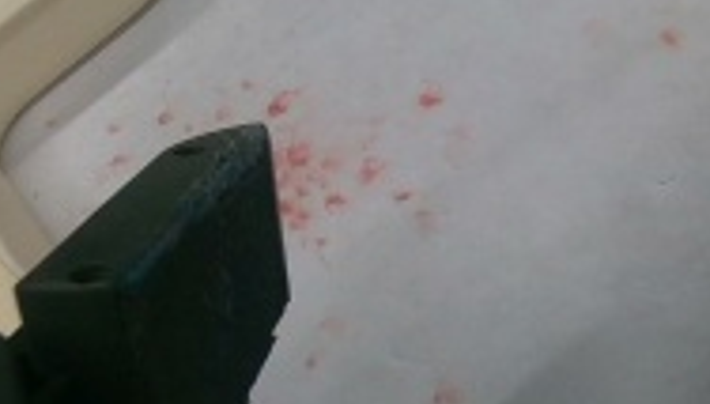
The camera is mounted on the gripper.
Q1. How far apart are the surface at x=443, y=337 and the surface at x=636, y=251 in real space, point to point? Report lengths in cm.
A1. Around 3.3 centimeters.

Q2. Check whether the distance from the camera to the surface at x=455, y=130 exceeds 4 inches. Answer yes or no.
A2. Yes.

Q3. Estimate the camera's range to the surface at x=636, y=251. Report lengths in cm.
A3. Around 12.3 centimeters.

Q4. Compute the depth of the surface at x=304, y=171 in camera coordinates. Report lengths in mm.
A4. Around 159 millimeters.

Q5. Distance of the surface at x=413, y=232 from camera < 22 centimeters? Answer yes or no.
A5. Yes.

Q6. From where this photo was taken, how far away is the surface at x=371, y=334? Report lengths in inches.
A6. Around 5.3 inches.

